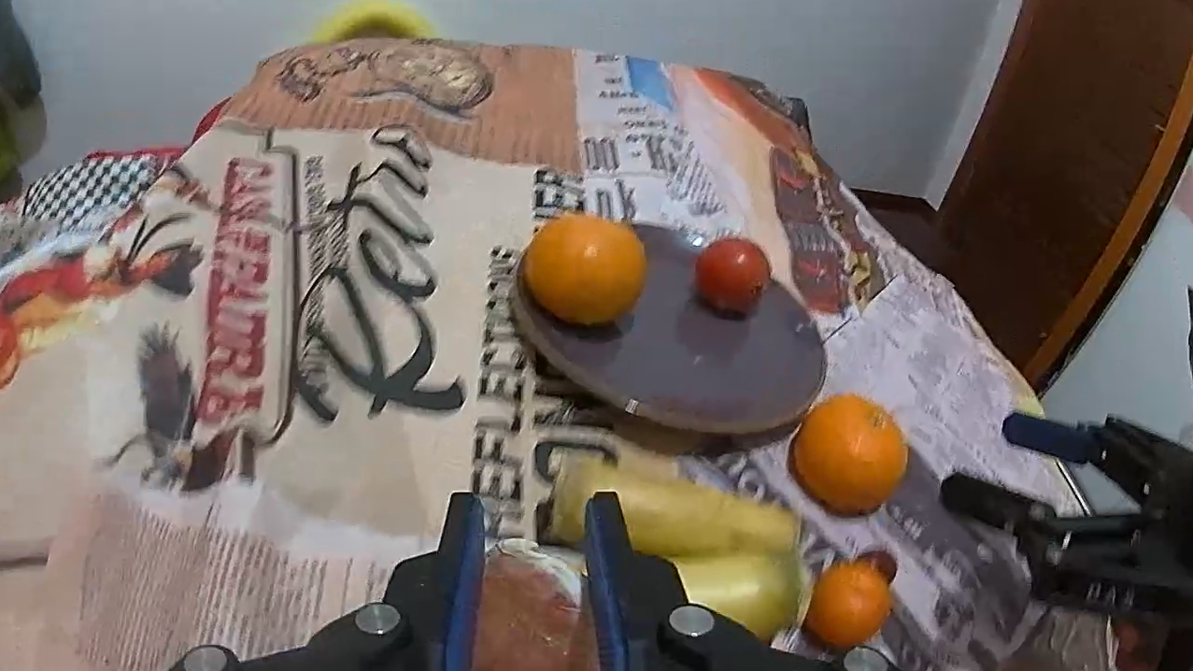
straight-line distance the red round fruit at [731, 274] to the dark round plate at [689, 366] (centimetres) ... 6.9
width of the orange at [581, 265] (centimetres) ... 6.7
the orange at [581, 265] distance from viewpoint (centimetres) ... 29.5
